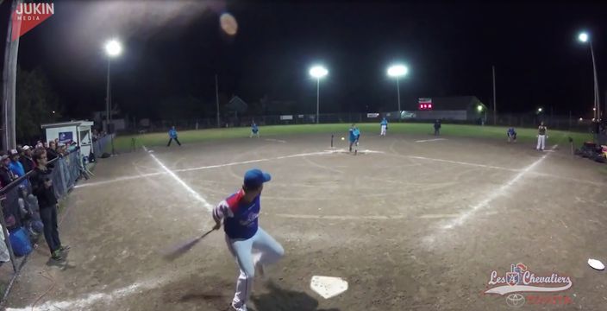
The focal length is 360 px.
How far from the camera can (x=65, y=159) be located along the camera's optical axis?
1411 cm

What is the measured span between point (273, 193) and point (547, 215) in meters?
8.42

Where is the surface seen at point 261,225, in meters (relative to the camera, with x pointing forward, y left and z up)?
(9.60, 1.10, -1.86)

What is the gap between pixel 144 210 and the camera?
11.2m

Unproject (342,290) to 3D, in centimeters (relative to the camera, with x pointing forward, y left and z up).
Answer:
(619, -67, -230)

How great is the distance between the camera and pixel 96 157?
23750 mm

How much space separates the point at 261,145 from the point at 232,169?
38.8ft

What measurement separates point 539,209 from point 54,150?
56.6 feet

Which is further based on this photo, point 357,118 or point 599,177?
point 357,118

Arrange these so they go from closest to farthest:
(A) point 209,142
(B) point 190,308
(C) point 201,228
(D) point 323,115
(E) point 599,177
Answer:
(B) point 190,308
(C) point 201,228
(E) point 599,177
(A) point 209,142
(D) point 323,115

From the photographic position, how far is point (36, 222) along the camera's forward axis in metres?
9.12

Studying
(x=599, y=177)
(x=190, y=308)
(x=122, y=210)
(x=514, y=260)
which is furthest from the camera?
(x=599, y=177)

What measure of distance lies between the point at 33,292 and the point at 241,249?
4034 millimetres

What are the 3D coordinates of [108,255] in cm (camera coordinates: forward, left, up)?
(786, 422, -215)

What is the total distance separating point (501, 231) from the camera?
885 cm

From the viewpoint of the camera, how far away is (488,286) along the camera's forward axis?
624 centimetres

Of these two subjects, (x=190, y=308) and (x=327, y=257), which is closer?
(x=190, y=308)

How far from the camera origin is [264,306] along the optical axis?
227 inches

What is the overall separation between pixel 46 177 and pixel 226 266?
406cm

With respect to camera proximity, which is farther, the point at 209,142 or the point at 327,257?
the point at 209,142

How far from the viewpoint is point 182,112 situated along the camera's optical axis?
3110 inches

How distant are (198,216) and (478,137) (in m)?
31.3

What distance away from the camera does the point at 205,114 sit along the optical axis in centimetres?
7969
